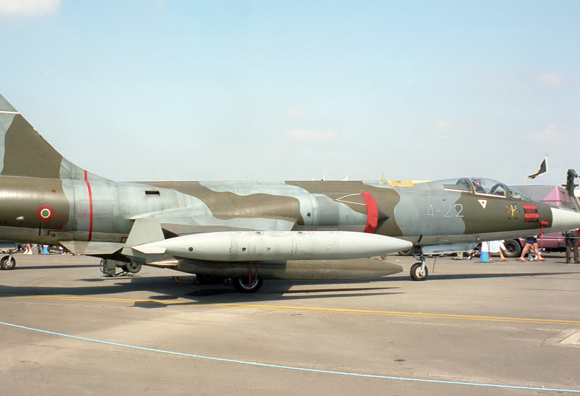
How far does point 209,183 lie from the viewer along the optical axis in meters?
14.6

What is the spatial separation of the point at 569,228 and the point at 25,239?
14156 mm

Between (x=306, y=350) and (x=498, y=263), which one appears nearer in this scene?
(x=306, y=350)

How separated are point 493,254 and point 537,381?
77.8ft

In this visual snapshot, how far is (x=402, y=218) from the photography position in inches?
592

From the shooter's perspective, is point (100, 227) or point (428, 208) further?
point (428, 208)

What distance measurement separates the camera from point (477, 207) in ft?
51.8

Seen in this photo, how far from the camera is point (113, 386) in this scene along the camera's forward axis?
594 cm

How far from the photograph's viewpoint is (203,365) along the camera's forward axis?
678 centimetres

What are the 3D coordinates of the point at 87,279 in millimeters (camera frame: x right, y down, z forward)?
(-5958, 2398, 16813)

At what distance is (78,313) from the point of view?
415 inches

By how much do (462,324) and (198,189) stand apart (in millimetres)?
7209

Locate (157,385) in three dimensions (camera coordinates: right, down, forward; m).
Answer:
(-1.38, 1.95, 5.98)

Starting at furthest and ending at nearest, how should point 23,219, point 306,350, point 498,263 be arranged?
point 498,263 > point 23,219 > point 306,350

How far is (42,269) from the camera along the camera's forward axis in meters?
20.2

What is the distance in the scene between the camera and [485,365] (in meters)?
6.90

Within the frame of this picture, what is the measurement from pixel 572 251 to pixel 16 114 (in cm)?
2233

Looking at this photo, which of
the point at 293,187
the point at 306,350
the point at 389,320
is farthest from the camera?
the point at 293,187

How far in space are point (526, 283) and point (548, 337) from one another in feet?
23.4

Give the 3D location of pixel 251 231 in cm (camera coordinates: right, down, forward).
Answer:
(-81, 71, 1217)

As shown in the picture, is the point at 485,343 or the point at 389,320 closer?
the point at 485,343

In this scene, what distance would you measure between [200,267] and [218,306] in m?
1.28

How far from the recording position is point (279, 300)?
12346 mm
